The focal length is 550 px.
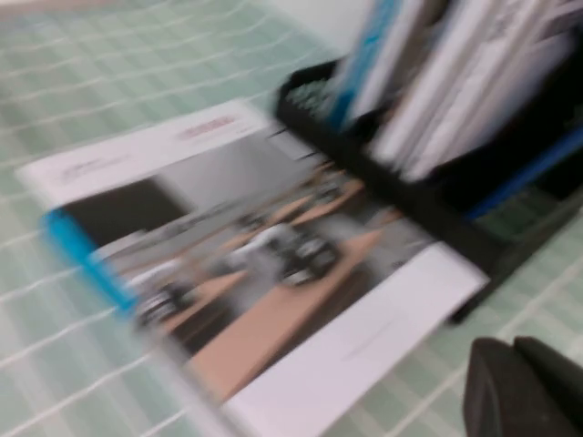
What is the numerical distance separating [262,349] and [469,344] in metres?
0.173

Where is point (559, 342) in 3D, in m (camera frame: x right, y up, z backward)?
(0.206, -0.088, -0.415)

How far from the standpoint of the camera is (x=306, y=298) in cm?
33.7

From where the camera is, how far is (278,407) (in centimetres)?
28.6

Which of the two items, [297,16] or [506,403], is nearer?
[506,403]

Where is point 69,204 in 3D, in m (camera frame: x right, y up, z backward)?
(-0.140, 0.013, -0.362)

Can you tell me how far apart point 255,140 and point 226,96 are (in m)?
0.123

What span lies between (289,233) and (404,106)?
0.120m

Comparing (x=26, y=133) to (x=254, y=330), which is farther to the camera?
(x=26, y=133)

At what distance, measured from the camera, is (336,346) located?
1.042ft

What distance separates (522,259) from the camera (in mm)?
429

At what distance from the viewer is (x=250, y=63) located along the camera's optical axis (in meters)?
0.603

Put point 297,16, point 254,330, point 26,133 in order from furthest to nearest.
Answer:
point 297,16
point 26,133
point 254,330

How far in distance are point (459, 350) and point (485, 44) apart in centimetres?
20.7

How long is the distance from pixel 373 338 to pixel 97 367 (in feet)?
0.549

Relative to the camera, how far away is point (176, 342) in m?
0.301

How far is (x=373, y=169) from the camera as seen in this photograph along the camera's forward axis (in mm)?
418

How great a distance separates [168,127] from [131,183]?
7.3 cm

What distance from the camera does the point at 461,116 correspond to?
370 millimetres

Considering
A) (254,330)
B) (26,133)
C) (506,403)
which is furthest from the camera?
(26,133)

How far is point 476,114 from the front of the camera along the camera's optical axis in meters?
0.376

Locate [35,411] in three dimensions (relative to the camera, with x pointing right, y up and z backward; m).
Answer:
(-0.139, -0.105, -0.311)

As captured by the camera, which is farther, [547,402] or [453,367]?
[453,367]
